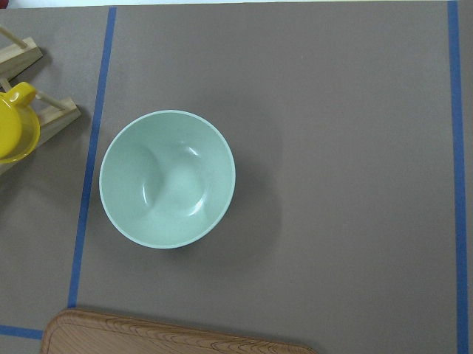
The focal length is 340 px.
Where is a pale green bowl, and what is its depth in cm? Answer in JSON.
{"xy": [166, 181], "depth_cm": 38.2}
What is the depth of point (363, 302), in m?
0.341
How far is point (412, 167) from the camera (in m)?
0.356
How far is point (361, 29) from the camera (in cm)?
38.7
